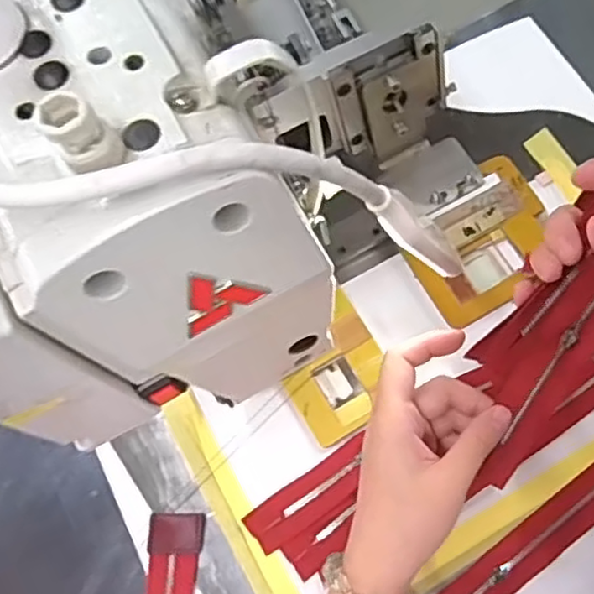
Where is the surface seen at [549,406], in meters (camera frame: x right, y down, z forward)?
(0.140, 0.060, 0.339)

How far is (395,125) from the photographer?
498 mm

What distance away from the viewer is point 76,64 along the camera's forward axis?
277 mm

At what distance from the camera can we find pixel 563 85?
1.809 feet

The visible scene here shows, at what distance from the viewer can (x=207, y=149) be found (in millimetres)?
238

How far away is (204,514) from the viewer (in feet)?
1.510

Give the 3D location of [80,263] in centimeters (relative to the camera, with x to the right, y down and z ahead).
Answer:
(-6.9, -1.0, 25.2)

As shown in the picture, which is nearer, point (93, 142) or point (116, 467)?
point (93, 142)

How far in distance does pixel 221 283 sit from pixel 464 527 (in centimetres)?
24.7

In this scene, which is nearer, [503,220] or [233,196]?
[233,196]

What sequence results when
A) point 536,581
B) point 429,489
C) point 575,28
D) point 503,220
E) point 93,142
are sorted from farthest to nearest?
1. point 575,28
2. point 503,220
3. point 536,581
4. point 429,489
5. point 93,142

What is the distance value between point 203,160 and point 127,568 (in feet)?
1.057

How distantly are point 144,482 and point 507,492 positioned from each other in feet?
0.815

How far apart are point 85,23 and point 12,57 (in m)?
0.029

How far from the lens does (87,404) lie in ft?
1.079

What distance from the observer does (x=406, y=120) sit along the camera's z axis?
0.498 meters

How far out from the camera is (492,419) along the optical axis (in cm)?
33.4

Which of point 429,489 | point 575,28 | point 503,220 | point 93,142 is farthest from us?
point 575,28

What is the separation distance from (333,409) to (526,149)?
0.854 feet

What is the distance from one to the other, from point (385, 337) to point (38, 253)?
0.876 ft

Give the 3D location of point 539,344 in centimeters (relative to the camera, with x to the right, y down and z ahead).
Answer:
(13.0, 2.5, 33.2)

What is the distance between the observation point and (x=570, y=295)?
1.047 ft

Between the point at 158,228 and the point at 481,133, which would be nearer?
the point at 158,228
